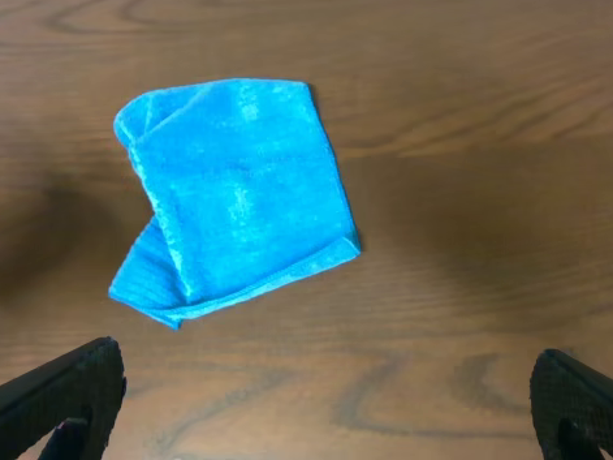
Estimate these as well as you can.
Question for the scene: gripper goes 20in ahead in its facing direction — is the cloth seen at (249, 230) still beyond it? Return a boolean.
false

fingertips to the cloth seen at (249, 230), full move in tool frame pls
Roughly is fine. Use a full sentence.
It's 7cm to the left, 8cm down and 26cm forward in the gripper's frame.

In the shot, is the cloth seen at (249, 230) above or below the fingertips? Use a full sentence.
In the shot, the cloth seen at (249, 230) is above the fingertips.

